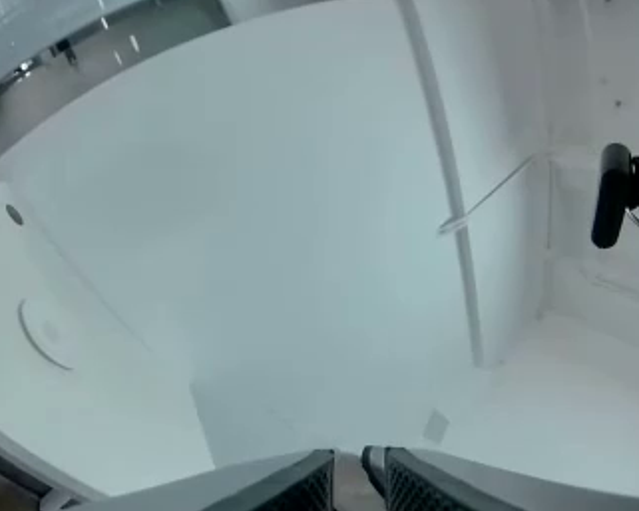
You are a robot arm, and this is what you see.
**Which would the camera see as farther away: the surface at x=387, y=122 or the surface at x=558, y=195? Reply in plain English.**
Comparing the surface at x=387, y=122 with the surface at x=558, y=195, the object at greater depth is the surface at x=558, y=195.

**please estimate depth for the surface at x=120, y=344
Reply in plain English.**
Relative to the camera, the surface at x=120, y=344 sits at a depth of 0.75 m.

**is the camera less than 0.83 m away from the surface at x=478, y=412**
No

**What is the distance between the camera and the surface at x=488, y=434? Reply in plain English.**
The z-distance from the camera to the surface at x=488, y=434 is 1.69 m.

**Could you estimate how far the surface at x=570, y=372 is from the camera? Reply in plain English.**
The range from the camera to the surface at x=570, y=372 is 1.75 m.

